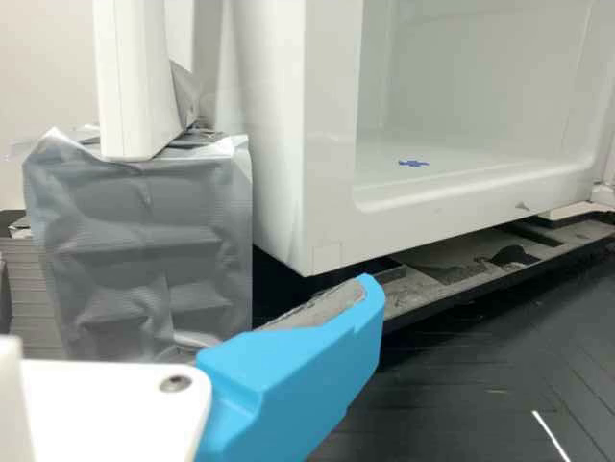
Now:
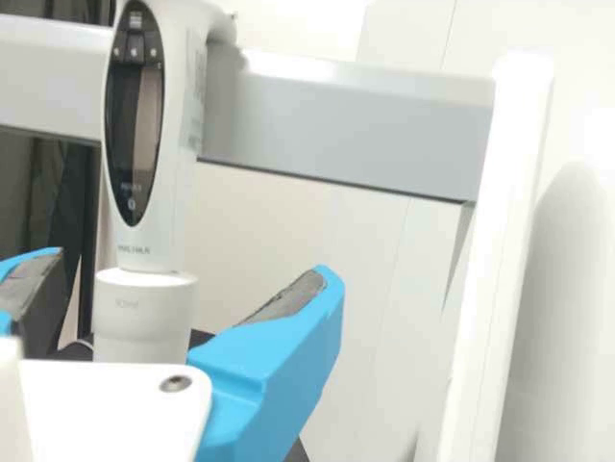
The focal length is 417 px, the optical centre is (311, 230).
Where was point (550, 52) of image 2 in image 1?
out of view
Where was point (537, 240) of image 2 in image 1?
out of view
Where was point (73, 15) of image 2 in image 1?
out of view
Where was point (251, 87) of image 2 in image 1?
out of view
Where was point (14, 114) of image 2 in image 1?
out of view
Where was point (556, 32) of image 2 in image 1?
out of view
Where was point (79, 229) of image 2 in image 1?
out of view
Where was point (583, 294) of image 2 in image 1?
out of view
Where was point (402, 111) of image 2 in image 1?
out of view
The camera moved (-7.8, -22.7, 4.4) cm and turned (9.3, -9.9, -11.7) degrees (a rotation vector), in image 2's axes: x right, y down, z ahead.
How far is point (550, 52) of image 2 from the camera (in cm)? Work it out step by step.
In image 1: out of view, so can't triangulate
Depth by eye: about 20.7 cm
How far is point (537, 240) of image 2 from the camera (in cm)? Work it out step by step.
In image 1: out of view, so can't triangulate
Depth by eye: about 20.6 cm
